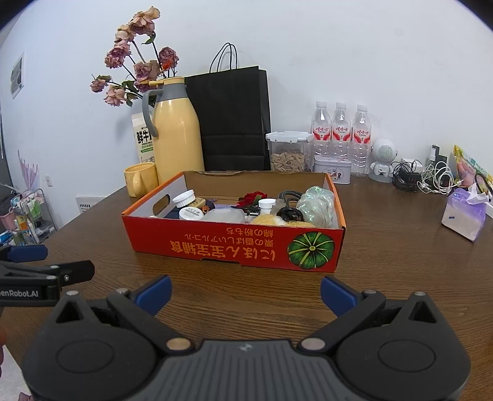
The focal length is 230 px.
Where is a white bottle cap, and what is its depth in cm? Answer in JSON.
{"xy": [192, 213], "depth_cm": 36.6}
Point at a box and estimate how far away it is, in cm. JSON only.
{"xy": [245, 244], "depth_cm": 29.5}
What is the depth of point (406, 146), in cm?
58.7
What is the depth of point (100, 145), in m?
0.925
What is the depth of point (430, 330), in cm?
5.0
